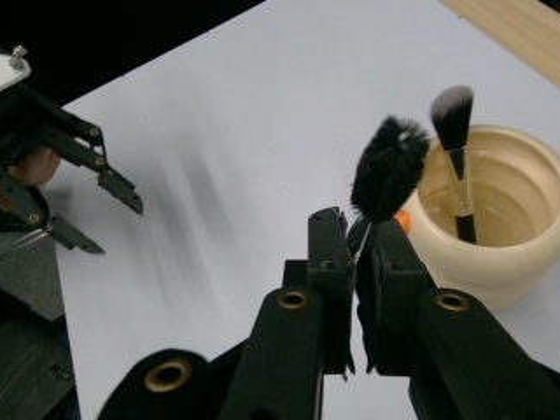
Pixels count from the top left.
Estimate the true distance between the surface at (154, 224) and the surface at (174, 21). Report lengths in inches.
16.6in
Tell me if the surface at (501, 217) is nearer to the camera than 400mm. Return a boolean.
True
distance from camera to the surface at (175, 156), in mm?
424mm
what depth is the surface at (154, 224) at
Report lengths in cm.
38.7cm
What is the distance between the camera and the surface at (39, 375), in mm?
397mm
